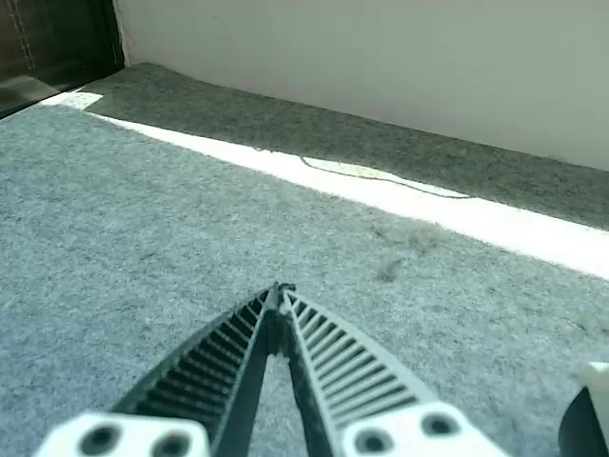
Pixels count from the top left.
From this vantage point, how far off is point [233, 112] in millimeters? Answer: 474 millimetres.
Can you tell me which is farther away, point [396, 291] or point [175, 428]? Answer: Point [396, 291].
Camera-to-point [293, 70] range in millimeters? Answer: 482 millimetres.
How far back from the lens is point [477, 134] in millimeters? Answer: 438 millimetres.
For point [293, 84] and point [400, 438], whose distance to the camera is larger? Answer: Point [293, 84].
